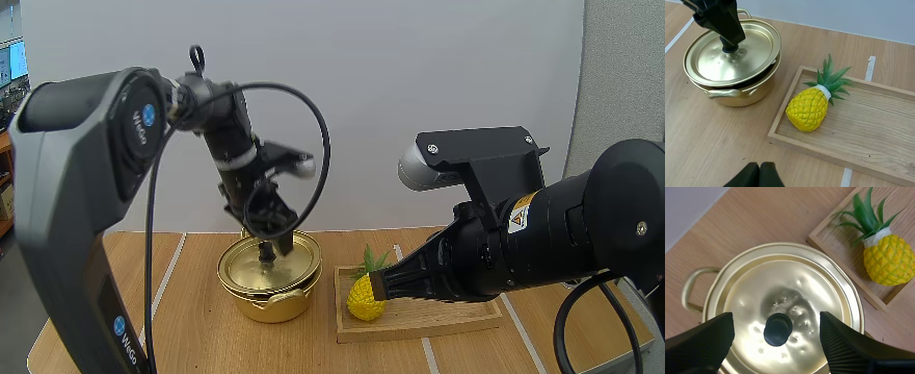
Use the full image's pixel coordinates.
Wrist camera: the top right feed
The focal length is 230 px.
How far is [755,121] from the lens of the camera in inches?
15.62

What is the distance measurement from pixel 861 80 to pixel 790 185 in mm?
220

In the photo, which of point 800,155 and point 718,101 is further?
point 718,101

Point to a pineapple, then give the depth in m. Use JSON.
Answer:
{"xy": [808, 109], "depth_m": 0.330}

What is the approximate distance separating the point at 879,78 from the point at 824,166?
8.21 inches

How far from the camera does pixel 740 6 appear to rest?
57.1cm

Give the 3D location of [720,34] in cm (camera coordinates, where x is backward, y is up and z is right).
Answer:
(-31.7, 8.1, -9.5)

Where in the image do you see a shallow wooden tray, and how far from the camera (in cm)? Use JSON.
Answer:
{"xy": [890, 126], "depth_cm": 36.9}

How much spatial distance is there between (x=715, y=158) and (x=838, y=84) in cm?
22.9

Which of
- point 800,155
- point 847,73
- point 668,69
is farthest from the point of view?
point 668,69

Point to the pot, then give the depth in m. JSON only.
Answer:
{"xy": [738, 92], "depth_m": 0.332}

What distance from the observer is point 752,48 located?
390mm

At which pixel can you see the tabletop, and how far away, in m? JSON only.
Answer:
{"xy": [685, 144], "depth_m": 0.375}

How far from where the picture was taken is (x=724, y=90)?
1.069ft

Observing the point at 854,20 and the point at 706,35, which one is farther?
the point at 854,20

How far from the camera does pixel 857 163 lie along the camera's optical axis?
0.321 metres

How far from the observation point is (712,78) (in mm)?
361

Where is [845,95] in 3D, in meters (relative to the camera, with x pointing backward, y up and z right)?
(-0.411, -0.004, 0.099)

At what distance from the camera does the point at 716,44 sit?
409mm

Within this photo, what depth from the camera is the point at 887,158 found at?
33.8 centimetres

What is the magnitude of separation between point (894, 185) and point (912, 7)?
0.324 metres
